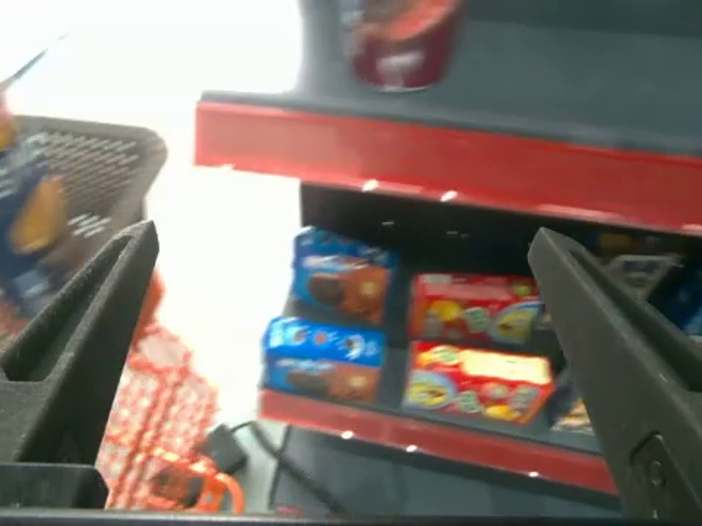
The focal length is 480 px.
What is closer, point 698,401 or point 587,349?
point 698,401

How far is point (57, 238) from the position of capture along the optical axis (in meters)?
0.281

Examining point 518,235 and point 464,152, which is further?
point 518,235

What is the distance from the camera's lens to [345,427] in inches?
23.57

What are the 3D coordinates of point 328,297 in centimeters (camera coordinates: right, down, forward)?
(-3.2, 4.7, 65.3)

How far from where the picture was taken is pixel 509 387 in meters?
0.533

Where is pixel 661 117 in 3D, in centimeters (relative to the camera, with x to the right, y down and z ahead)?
(17.4, -8.2, 28.5)

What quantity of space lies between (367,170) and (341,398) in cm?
36.7

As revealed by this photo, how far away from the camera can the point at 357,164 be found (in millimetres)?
285

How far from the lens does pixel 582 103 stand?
292mm

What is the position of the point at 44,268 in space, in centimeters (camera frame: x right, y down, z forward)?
(-19.2, 0.3, 28.1)

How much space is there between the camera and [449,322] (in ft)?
2.051

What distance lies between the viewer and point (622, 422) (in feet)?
0.314

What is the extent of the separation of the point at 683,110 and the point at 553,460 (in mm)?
432

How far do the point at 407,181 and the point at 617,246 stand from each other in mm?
410

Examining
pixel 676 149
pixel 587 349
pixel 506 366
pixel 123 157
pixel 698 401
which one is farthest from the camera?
pixel 506 366

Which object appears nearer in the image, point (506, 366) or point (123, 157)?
point (123, 157)

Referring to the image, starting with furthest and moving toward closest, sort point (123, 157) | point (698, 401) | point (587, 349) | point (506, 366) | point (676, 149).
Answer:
point (506, 366) → point (123, 157) → point (676, 149) → point (587, 349) → point (698, 401)

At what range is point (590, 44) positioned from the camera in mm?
345

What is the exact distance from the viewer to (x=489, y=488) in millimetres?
922

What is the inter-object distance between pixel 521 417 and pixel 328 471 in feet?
1.602

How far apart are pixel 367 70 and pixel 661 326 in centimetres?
23.7

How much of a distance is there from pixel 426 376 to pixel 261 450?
0.590 meters
